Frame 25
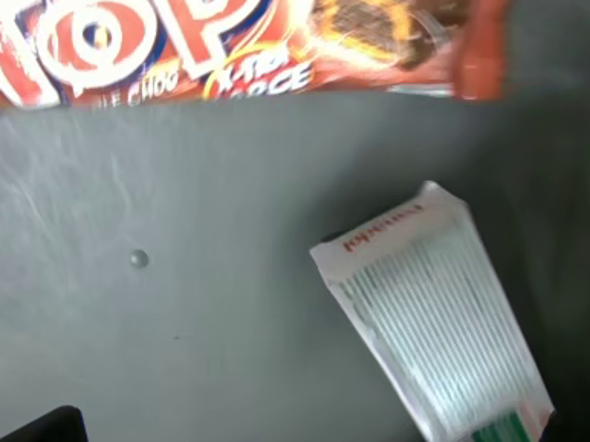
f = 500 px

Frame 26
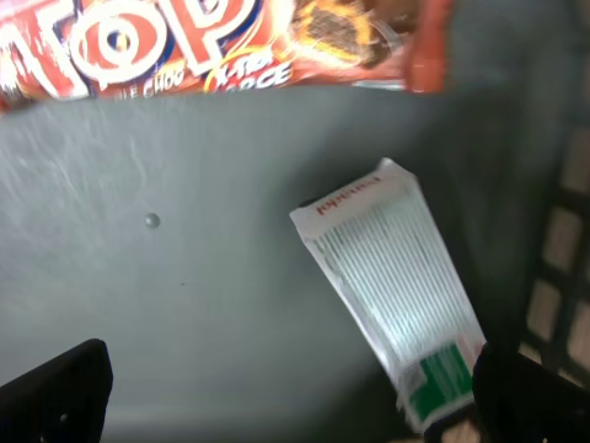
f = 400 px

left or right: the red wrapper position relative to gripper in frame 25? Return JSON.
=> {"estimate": "left"}
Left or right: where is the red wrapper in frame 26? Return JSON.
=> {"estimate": "left"}
